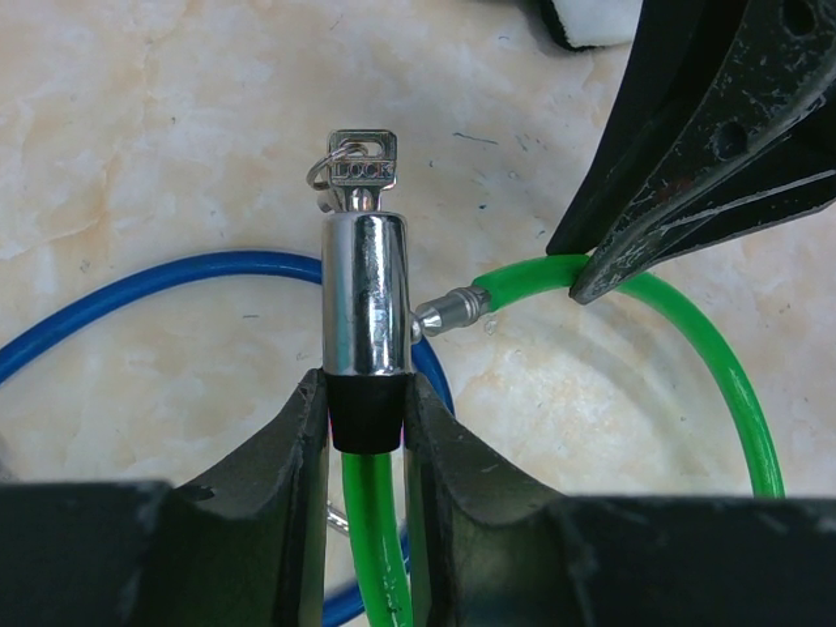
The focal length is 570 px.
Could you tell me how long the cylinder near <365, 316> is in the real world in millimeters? approximately 38mm
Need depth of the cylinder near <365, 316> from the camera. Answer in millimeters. approximately 133mm
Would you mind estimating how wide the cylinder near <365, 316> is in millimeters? approximately 21mm
